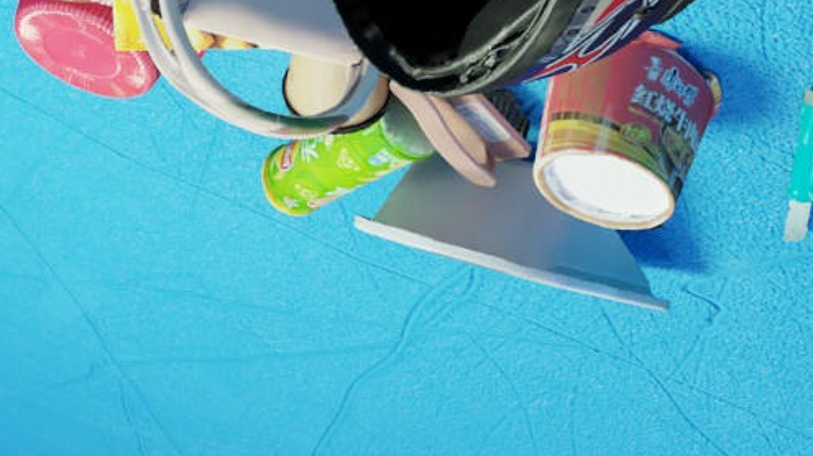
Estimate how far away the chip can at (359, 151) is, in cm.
135.3
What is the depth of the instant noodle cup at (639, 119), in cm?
115.7
